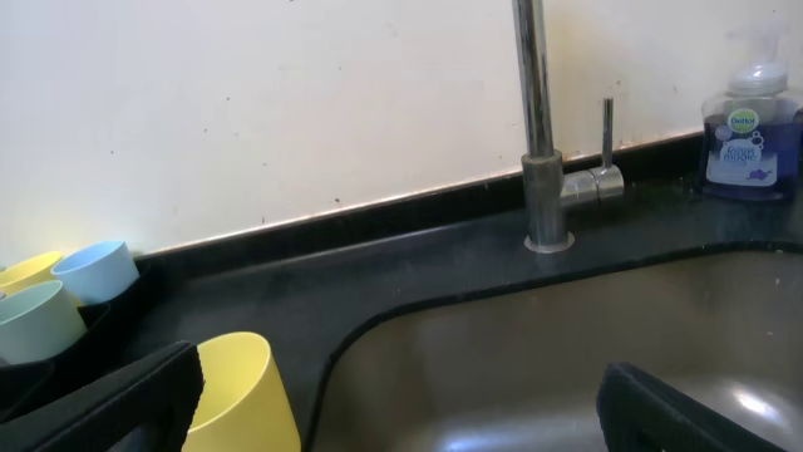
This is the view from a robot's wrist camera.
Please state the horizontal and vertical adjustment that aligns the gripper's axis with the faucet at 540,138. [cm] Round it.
right: 13 centimetres; down: 3 centimetres
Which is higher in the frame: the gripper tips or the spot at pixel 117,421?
the gripper tips
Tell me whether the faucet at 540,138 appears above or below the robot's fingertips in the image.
above
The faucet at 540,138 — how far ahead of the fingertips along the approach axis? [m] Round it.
around 0.32 metres
